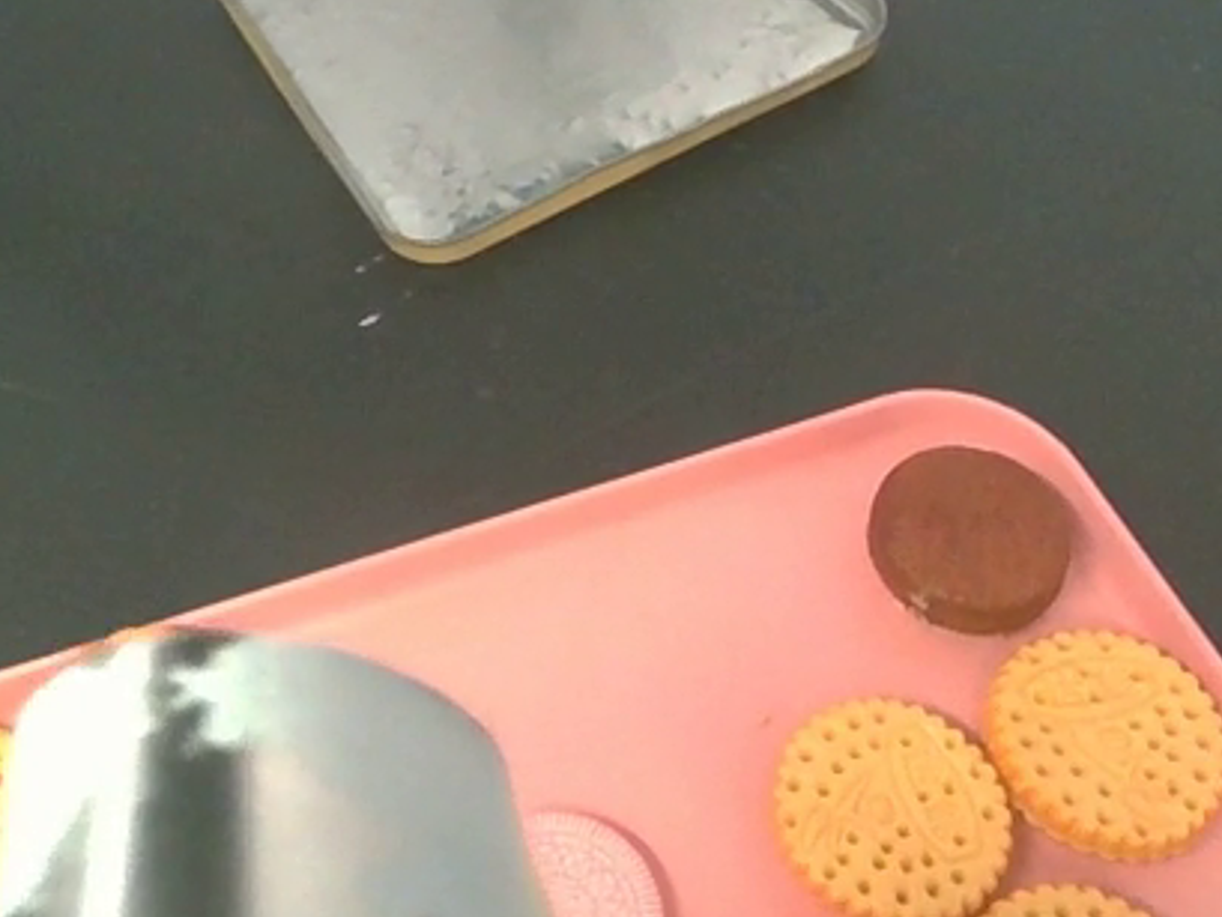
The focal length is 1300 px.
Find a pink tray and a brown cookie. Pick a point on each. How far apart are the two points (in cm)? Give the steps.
Pink tray: at (676, 586), depth ~ 30.8 cm
Brown cookie: at (975, 524), depth ~ 29.5 cm
Gap across the image ~ 6.8 cm
Depth gap = 30.8 - 29.5 = 1.3 cm
Distance = sqrt(gap across the image**2 + depth gap**2) = sqrt(6.8**2 + 1.3**2) = 6.9 cm
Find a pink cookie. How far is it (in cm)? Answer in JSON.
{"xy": [596, 876], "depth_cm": 26.3}
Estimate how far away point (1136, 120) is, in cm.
39.8
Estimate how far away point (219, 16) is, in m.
0.477
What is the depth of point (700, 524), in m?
0.319
